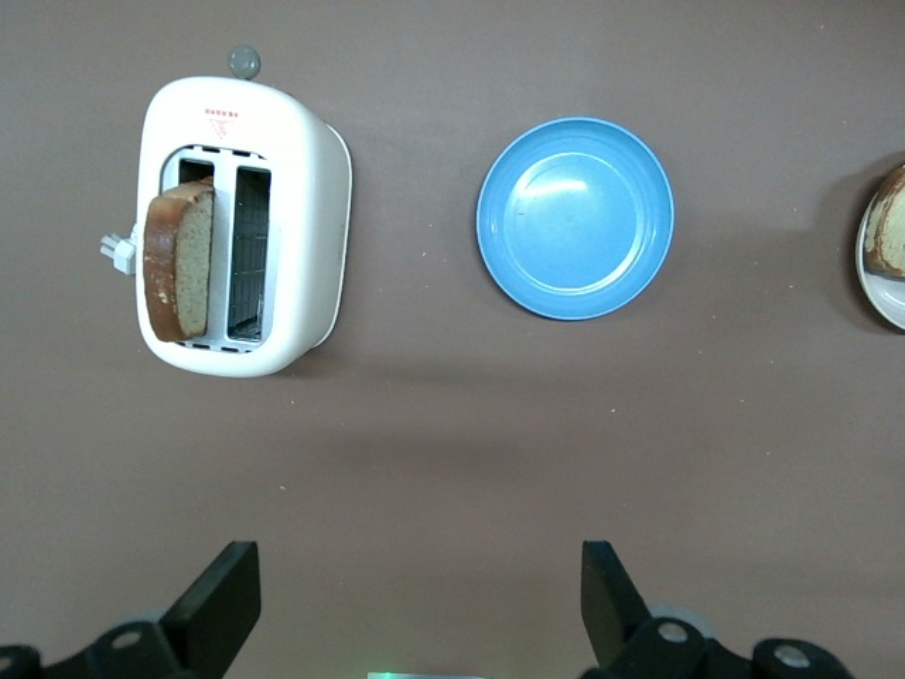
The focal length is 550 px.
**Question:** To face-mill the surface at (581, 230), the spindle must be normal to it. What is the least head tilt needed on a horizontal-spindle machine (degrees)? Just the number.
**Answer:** 89

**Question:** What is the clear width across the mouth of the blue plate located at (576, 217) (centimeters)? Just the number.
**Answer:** 17.7

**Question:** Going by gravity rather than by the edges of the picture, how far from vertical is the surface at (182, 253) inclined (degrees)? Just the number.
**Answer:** 0

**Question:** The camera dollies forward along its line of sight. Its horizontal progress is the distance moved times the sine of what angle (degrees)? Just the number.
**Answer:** 11

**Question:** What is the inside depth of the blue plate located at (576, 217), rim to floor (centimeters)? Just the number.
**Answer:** 1.7

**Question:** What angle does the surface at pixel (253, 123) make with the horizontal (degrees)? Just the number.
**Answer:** 3

